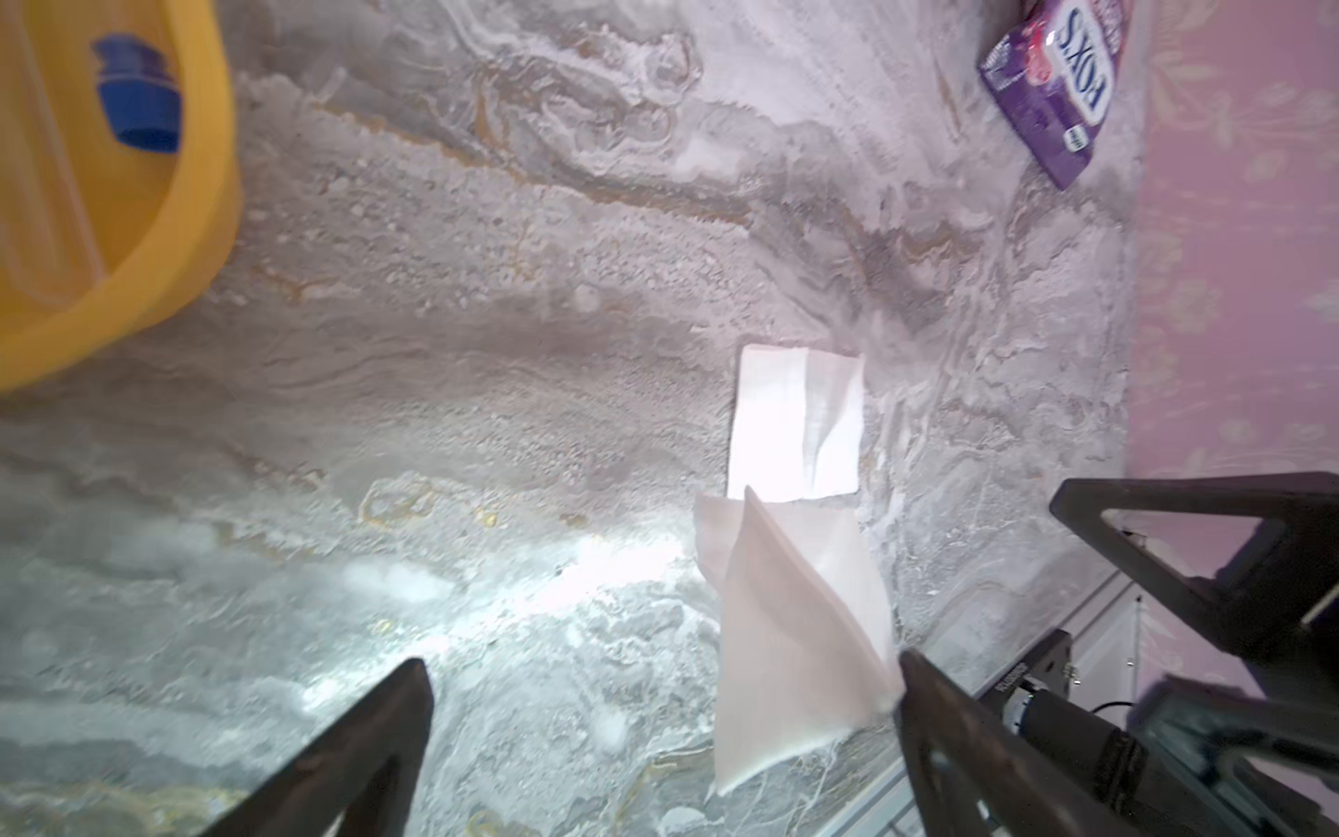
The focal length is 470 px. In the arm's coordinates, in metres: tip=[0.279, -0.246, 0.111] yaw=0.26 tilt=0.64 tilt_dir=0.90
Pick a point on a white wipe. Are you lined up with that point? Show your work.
White wipe: pixel (797, 431)
Where the gripper would land if lowered vertically: (531, 528)
Offset right in the image ≈ 0.138 m
Offset up in the image ≈ 0.025 m
Image right, in the arm's axes = (cos(yaw), sin(yaw)) = (cos(0.26), sin(0.26)) = (0.966, 0.257)
Image up, in the arm's axes = (-sin(yaw), cos(yaw)) = (-0.257, 0.966)
Move = offset right · image right + offset up · image up = 0.138 · (0.966, 0.257) + 0.025 · (-0.257, 0.966) = (0.127, 0.060) m
Goal = tip + move = (0.279, -0.246) + (0.127, 0.060) = (0.406, -0.186) m
Length of the move = √(0.127² + 0.060²) = 0.140 m
Lined up (within 0.02 m)? 0.140 ≥ 0.02, so no
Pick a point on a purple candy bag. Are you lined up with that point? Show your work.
Purple candy bag: pixel (1048, 71)
Where the gripper would land if lowered vertically: (531, 528)
Offset right in the image ≈ 0.326 m
Offset up in the image ≈ 0.230 m
Image right, in the arm's axes = (cos(yaw), sin(yaw)) = (cos(0.26), sin(0.26)) = (0.966, 0.257)
Image up, in the arm's axes = (-sin(yaw), cos(yaw)) = (-0.257, 0.966)
Move = offset right · image right + offset up · image up = 0.326 · (0.966, 0.257) + 0.230 · (-0.257, 0.966) = (0.256, 0.306) m
Goal = tip + move = (0.279, -0.246) + (0.256, 0.306) = (0.535, 0.060) m
Length of the move = √(0.256² + 0.306²) = 0.399 m
Lined up (within 0.02 m)? 0.399 ≥ 0.02, so no
